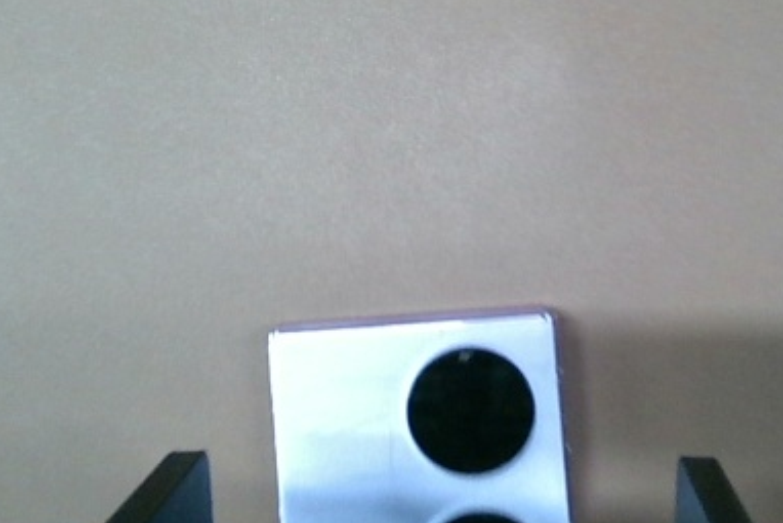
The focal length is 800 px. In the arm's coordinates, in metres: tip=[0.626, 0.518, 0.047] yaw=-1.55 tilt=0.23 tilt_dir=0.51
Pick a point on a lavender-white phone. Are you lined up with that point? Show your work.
Lavender-white phone: at (425, 501)
Spot straight below the gripper: (474, 439)
Offset right in the picture: about -0.012 m
Offset up in the picture: about -0.016 m
Picture right, in the arm's axes = (cos(yaw), sin(yaw)) = (cos(-1.55), sin(-1.55)) = (0.021, -1.000)
Picture up, in the arm's axes = (-sin(yaw), cos(yaw)) = (1.000, 0.021)
Move = offset right * picture right + offset up * picture up = -0.012 * (0.021, -1.000) + (-0.016) * (1.000, 0.021) = (-0.016, 0.012) m
Goal = tip + move = (0.626, 0.518) + (-0.016, 0.012) = (0.610, 0.530) m
Distance to move = sqrt((-0.016)^2 + 0.012^2) = 0.02000 m
Lined up (within 0.02 m)? 0.02000 >= 0.02, so no
